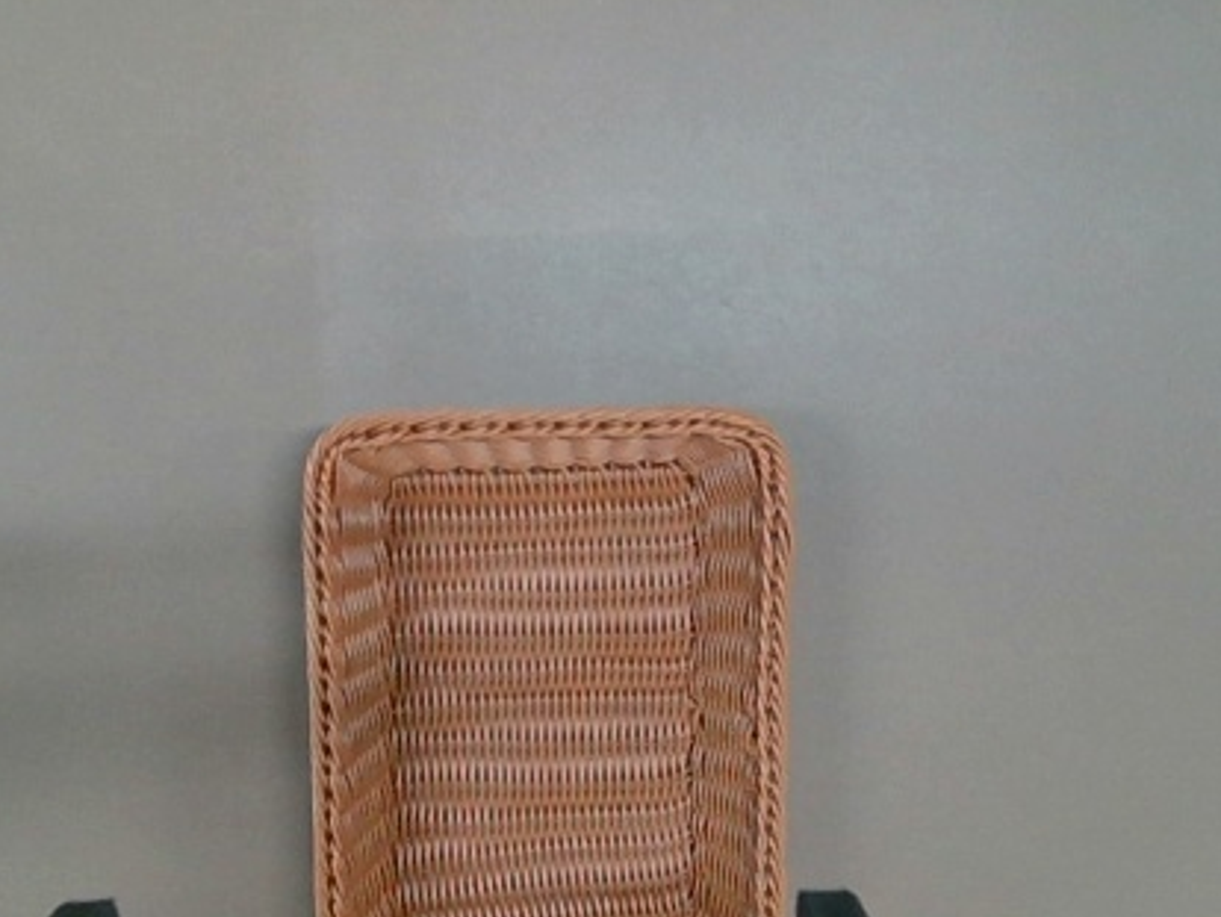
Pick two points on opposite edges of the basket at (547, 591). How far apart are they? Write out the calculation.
Physical size: about 24.1 cm
Opposite edges: (314, 732), (783, 732)
Size in the image = 783 - 314 = 469 px
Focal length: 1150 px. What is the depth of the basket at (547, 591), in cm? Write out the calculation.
Distance = focal length * physical size / size in the image = 1150 * 24.1 / 469 = 59.1 cm
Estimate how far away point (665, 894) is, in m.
0.657
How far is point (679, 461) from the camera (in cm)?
61.5
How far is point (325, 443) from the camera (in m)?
0.567
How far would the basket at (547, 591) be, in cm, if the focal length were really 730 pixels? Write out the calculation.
Distance = focal length * physical size / size in the image = 730 * 24.1 / 469 = 37.5 cm
